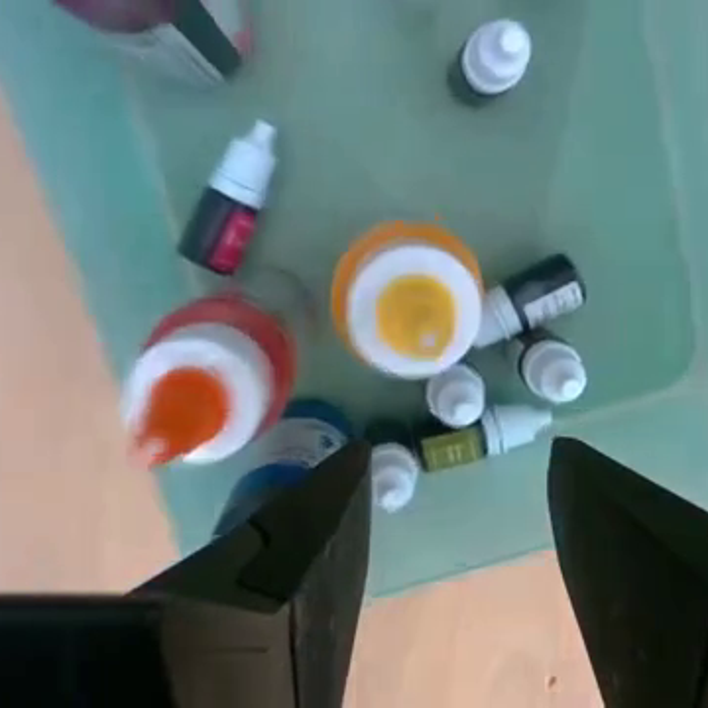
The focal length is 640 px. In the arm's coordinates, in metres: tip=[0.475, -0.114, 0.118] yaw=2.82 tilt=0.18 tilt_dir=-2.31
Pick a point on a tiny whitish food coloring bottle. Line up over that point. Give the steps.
Tiny whitish food coloring bottle: at (535, 295)
Where the gripper would land: (414, 356)
Gap right in the picture ≈ 0.038 m
Gap up in the picture ≈ 0.022 m
Picture right, in the arm's axes = (cos(yaw), sin(yaw)) = (cos(2.82), sin(2.82)) = (-0.949, 0.316)
Picture up, in the arm's axes = (-sin(yaw), cos(yaw)) = (-0.316, -0.949)
Move = gap right · picture right + gap up · picture up = 0.038 · (-0.949, 0.316) + 0.022 · (-0.316, -0.949) = (-0.043, -0.009) m
Goal = tip + move = (0.475, -0.114) + (-0.043, -0.009) = (0.432, -0.123) m
Length of the move = √((-0.043)² + (-0.009)²) = 0.044 m
Lined up before moving (within 0.02 m)? 0.044 ≥ 0.02, so no
